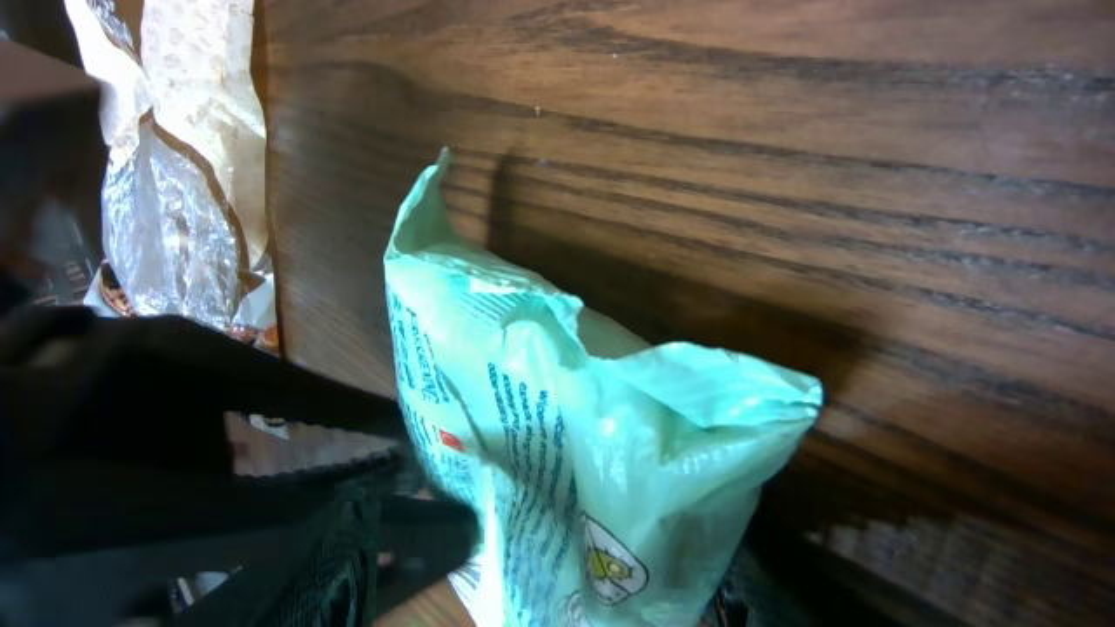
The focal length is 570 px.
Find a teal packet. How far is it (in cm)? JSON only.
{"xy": [605, 441], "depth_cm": 7.5}
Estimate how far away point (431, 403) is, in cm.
10.3
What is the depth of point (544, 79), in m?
0.10
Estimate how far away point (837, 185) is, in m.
0.07
